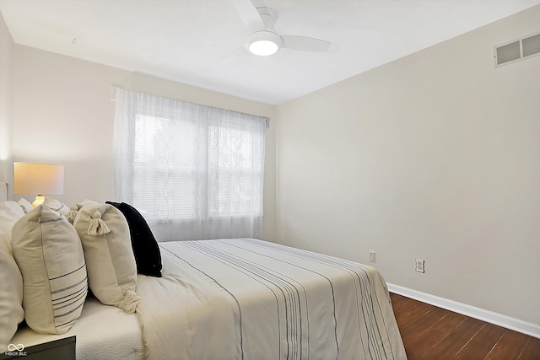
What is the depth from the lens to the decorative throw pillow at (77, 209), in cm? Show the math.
Edges: (68, 221), (93, 200)
Physical size parallel to the image plane ~ 17.2 cm
Size in pixels = sqrt((93 - 68)**2 + (221 - 200)**2) = 33 px
Focal length ~ 290 px
Distance = focal length * physical size / size in pixels = 290 * 17.2 / 33 = 151.2 cm
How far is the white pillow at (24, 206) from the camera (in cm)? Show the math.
Edges: (20, 198), (30, 211)
Physical size parallel to the image plane ~ 10.2 cm
Size in pixels = sqrt((30 - 20)**2 + (211 - 198)**2) = 16 px
Distance = focal length * physical size / size in pixels = 290 * 10.2 / 16 = 184.9 cm
